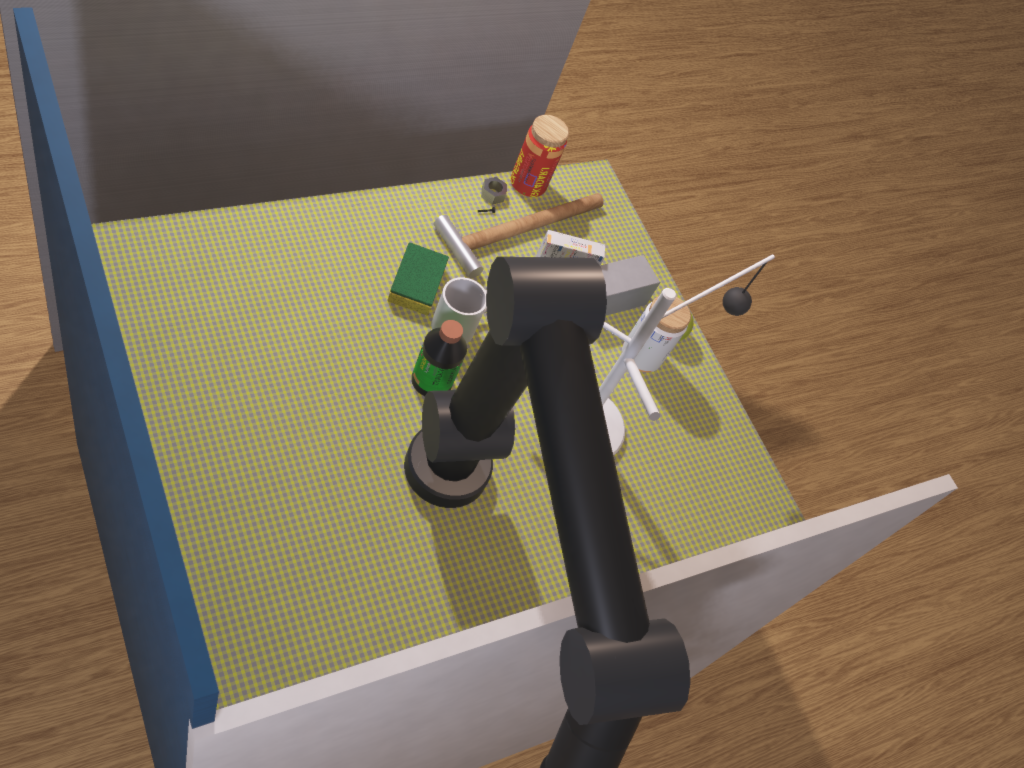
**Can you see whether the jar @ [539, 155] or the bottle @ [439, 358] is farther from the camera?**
the jar

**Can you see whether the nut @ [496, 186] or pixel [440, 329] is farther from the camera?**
the nut @ [496, 186]

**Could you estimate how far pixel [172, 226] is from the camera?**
roughly 1.55 metres

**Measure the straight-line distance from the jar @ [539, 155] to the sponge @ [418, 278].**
roughly 0.30 metres

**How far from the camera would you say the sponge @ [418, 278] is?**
roughly 1.58 metres

